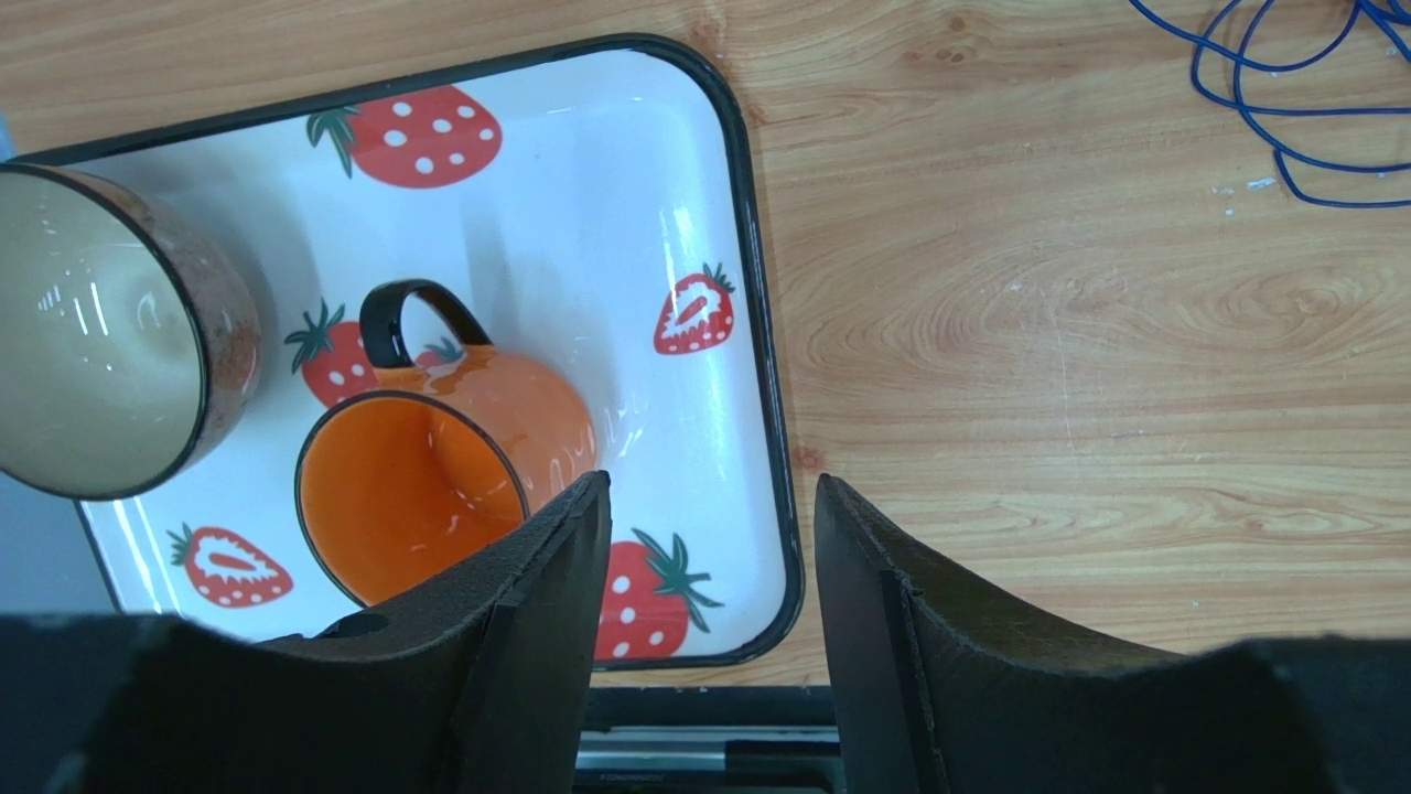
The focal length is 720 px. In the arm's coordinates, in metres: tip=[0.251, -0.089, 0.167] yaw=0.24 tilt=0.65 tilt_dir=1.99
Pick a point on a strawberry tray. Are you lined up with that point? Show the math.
Strawberry tray: pixel (754, 331)
Going straight down, the gripper lands at: (765, 366)
Offset right in the picture: about -0.005 m
Offset up in the picture: about 0.015 m
Picture right, in the arm's axes = (cos(yaw), sin(yaw)) = (cos(0.24), sin(0.24)) = (0.971, 0.238)
Picture up, in the arm's axes = (-sin(yaw), cos(yaw)) = (-0.238, 0.971)
Move = offset right * picture right + offset up * picture up = -0.005 * (0.971, 0.238) + 0.015 * (-0.238, 0.971) = (-0.008, 0.013) m
New position = tip + move = (0.251, -0.089) + (-0.008, 0.013) = (0.243, -0.076) m
Length of the move = sqrt((-0.008)^2 + 0.013^2) = 0.015 m
Lined up (within 0.02 m)? 0.015 < 0.02, so yes
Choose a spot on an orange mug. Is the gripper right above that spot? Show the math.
Orange mug: pixel (498, 421)
Going straight down, the gripper lands at: (765, 366)
Offset right in the picture: about -0.085 m
Offset up in the picture: about -0.009 m
Picture right, in the arm's axes = (cos(yaw), sin(yaw)) = (cos(0.24), sin(0.24)) = (0.971, 0.238)
Picture up, in the arm's axes = (-sin(yaw), cos(yaw)) = (-0.238, 0.971)
Move = offset right * picture right + offset up * picture up = -0.085 * (0.971, 0.238) + (-0.009) * (-0.238, 0.971) = (-0.080, -0.029) m
New position = tip + move = (0.251, -0.089) + (-0.080, -0.029) = (0.171, -0.118) m
Length of the move = sqrt((-0.080)^2 + (-0.029)^2) = 0.085 m
Lined up (within 0.02 m)? 0.085 >= 0.02, so no
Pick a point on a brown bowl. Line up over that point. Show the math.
Brown bowl: pixel (99, 364)
Going straight down, the gripper lands at: (765, 366)
Offset right in the picture: about -0.297 m
Offset up in the picture: about -0.006 m
Picture right, in the arm's axes = (cos(yaw), sin(yaw)) = (cos(0.24), sin(0.24)) = (0.971, 0.238)
Picture up, in the arm's axes = (-sin(yaw), cos(yaw)) = (-0.238, 0.971)
Move = offset right * picture right + offset up * picture up = -0.297 * (0.971, 0.238) + (-0.006) * (-0.238, 0.971) = (-0.287, -0.077) m
New position = tip + move = (0.251, -0.089) + (-0.287, -0.077) = (-0.036, -0.166) m
Length of the move = sqrt((-0.287)^2 + (-0.077)^2) = 0.297 m
Lined up to begin with (within 0.02 m)? 0.297 >= 0.02, so no
